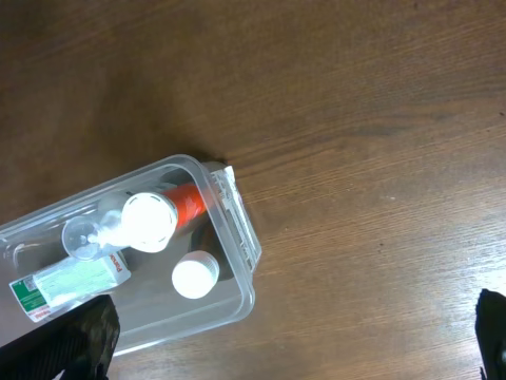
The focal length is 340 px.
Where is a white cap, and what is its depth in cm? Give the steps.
Location: (196, 269)
Endpoints: (180, 293), (212, 256)
Size in the image = √((212 - 180)² + (293 - 256)²) = 49 px
Physical size ≈ 3.4 cm
Depth = focal length × physical size / size in the image = 340 × 3.4 / 49 = 23.6 cm
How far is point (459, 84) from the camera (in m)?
0.303
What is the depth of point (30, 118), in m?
0.366
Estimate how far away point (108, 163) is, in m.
0.361
